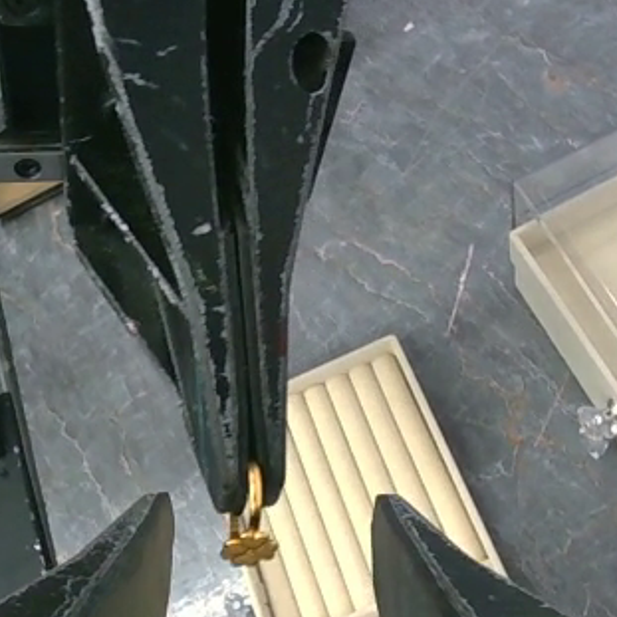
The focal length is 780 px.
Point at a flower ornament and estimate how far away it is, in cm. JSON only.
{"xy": [248, 538], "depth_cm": 14.6}
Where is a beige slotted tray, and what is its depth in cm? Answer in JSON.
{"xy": [389, 449], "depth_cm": 45.6}
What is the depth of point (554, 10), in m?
0.554
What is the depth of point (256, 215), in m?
0.135
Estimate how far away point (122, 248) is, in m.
0.177
